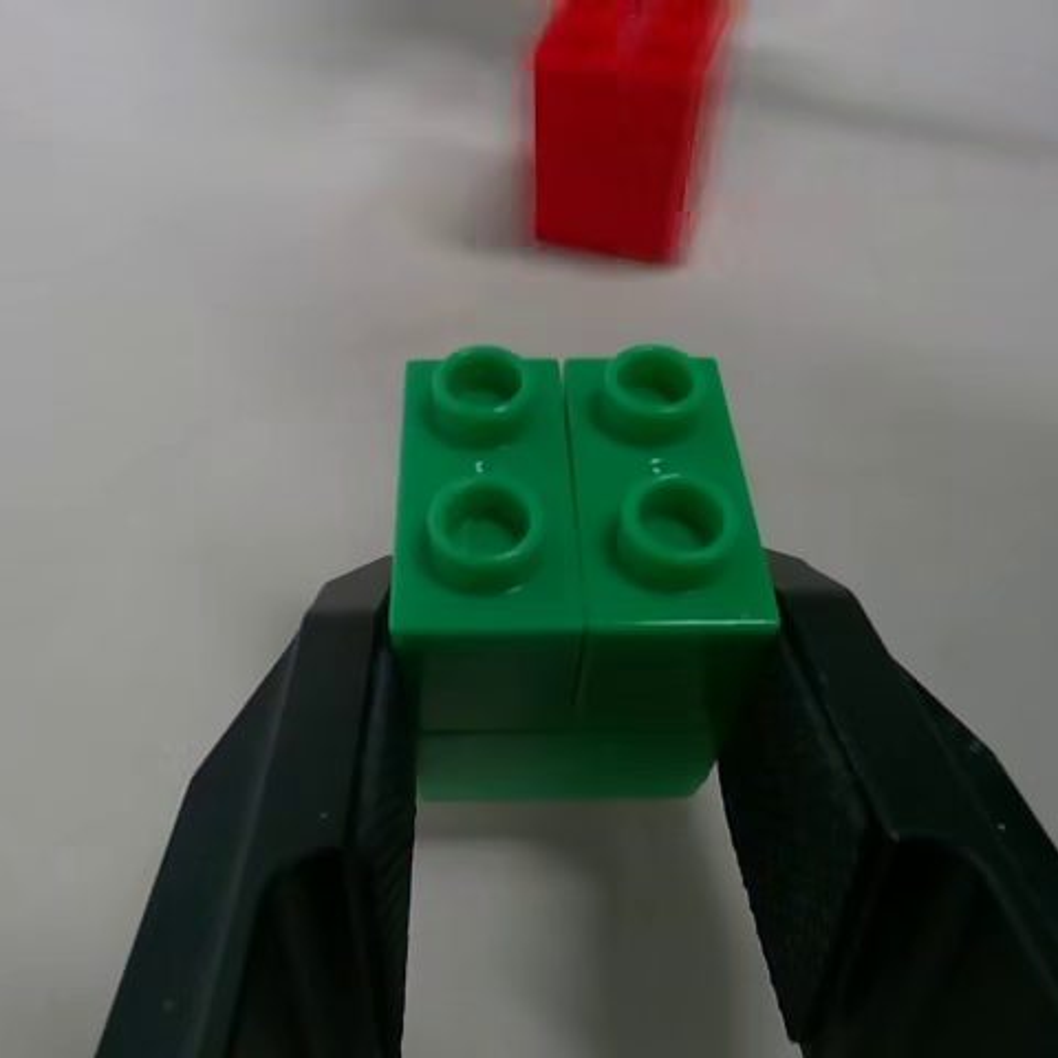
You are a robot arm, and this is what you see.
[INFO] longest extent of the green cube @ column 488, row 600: 4 centimetres
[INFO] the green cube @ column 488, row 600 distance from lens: 7 centimetres
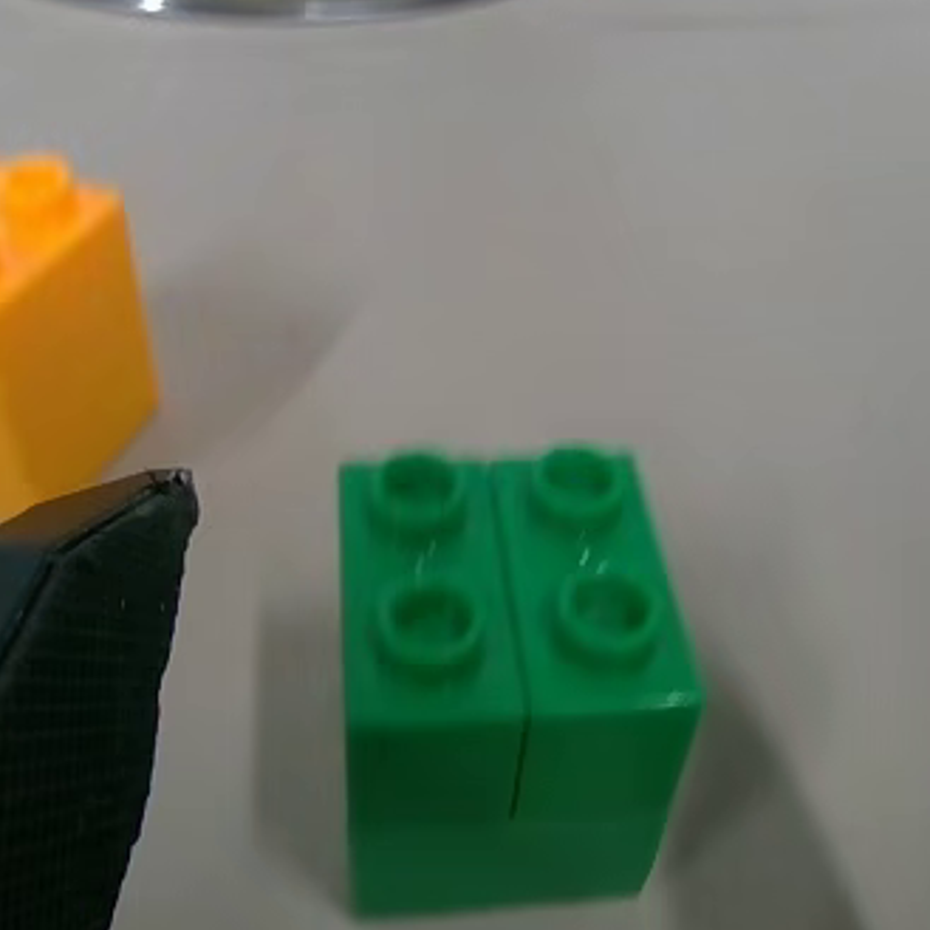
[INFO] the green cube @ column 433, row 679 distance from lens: 10 centimetres
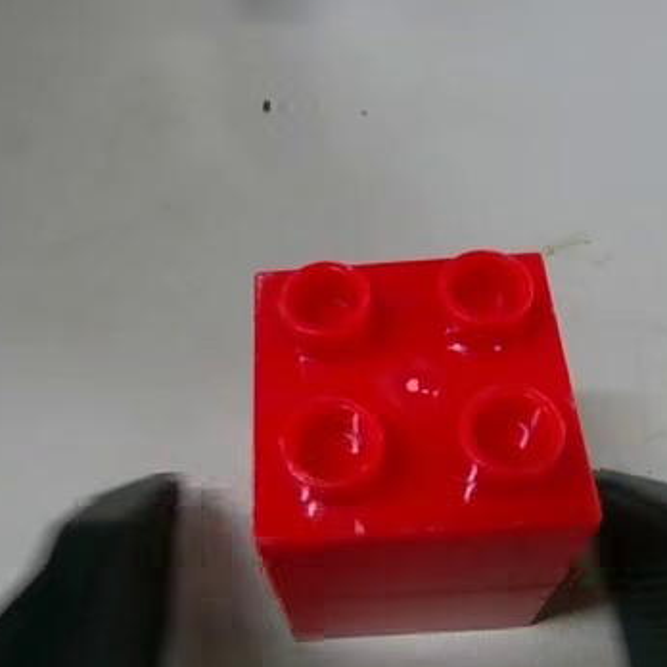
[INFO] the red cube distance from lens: 8 centimetres
